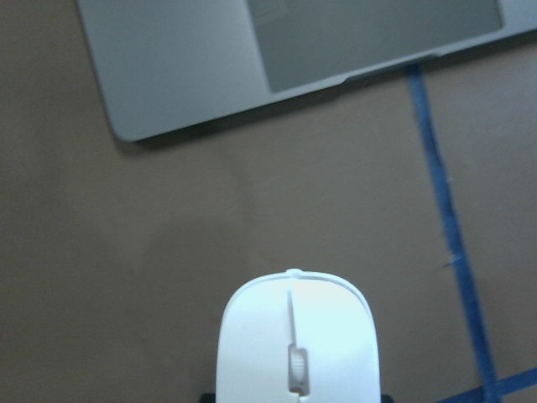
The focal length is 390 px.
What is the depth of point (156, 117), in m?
0.21
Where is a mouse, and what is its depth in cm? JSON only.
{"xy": [297, 339], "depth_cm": 11.7}
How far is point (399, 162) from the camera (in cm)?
22.2
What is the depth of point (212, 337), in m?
0.22
